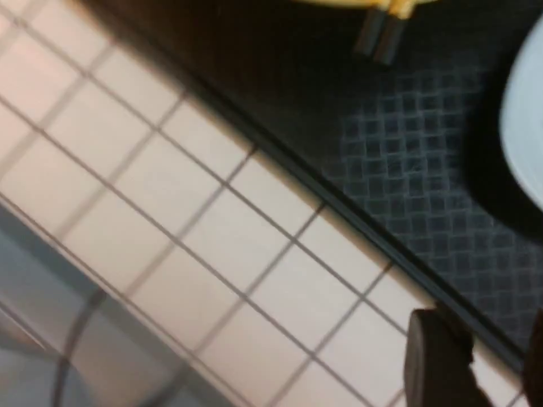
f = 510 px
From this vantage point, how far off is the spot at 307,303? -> The image puts the spot at 307,303 at a depth of 25.1 cm.
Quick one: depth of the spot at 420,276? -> The spot at 420,276 is at a depth of 25.1 cm.
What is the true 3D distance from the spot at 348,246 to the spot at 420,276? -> The direct distance between the spot at 348,246 and the spot at 420,276 works out to 3.8 cm.
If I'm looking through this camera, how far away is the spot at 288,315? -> Measured from the camera, the spot at 288,315 is 25.1 cm away.
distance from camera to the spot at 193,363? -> The spot at 193,363 is at a depth of 25.2 cm.
